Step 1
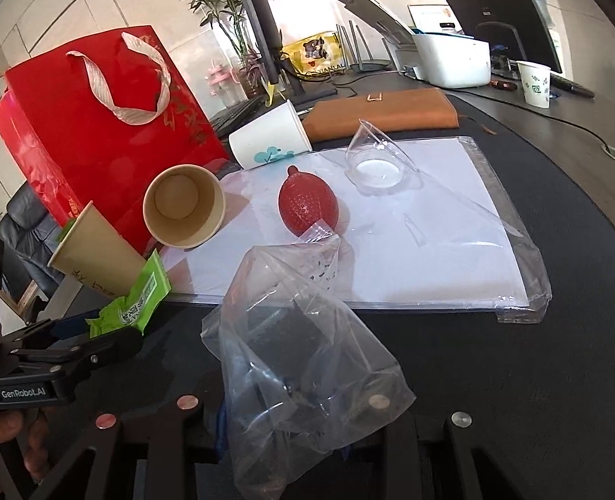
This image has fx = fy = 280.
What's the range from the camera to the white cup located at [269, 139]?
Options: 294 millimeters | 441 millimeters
294 millimeters
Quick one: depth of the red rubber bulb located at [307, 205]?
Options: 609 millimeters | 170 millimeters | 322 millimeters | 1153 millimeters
170 millimeters
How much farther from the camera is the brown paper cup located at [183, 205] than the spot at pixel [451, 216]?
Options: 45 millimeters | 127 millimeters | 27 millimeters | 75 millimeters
75 millimeters
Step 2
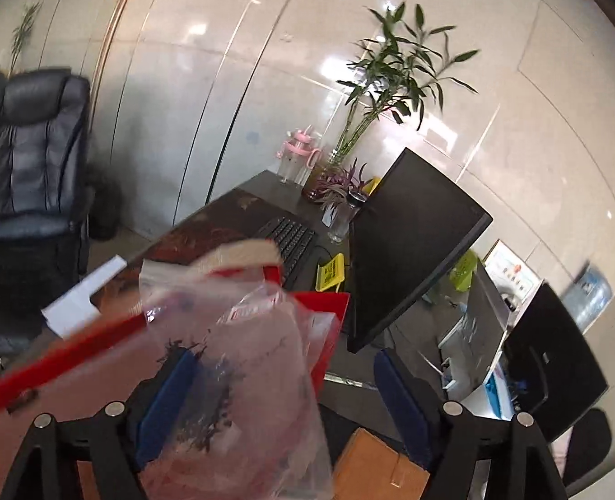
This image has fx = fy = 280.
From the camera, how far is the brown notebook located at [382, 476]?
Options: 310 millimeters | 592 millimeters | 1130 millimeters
310 millimeters
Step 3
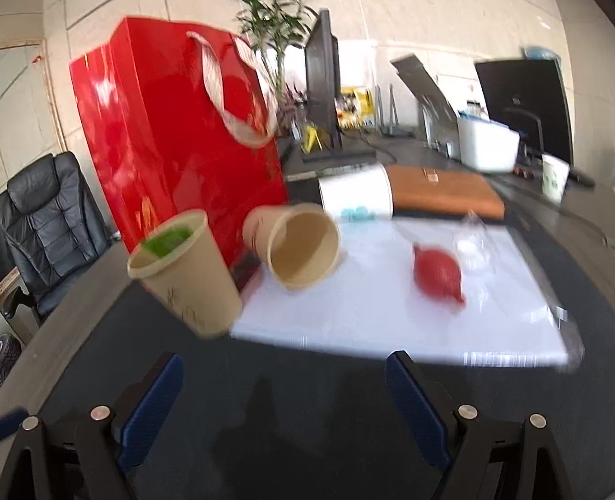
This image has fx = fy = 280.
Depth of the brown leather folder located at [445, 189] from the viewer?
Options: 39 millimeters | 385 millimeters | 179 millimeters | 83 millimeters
385 millimeters
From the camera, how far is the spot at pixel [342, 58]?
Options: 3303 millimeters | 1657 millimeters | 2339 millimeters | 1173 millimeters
1173 millimeters
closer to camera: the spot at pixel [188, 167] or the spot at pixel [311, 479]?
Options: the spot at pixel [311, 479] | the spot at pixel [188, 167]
the spot at pixel [311, 479]
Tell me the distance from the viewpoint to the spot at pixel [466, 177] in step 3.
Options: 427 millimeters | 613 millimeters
427 millimeters
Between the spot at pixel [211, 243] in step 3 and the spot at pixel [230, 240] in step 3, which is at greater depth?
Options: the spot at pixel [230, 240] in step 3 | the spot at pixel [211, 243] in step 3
the spot at pixel [230, 240] in step 3
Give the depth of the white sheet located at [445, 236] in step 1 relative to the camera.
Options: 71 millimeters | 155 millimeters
155 millimeters
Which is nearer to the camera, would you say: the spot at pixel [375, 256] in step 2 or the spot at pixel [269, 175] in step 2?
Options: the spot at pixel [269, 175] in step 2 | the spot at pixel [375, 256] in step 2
the spot at pixel [375, 256] in step 2
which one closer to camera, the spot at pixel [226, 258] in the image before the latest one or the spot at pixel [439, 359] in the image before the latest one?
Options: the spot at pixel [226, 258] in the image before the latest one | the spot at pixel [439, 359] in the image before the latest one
the spot at pixel [226, 258] in the image before the latest one
